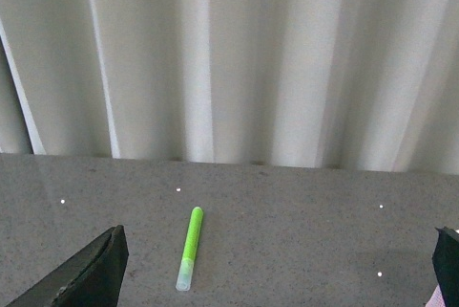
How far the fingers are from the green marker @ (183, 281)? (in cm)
35.7 cm
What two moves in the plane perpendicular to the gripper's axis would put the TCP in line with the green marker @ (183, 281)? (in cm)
left by 7.5 cm; down by 26.4 cm
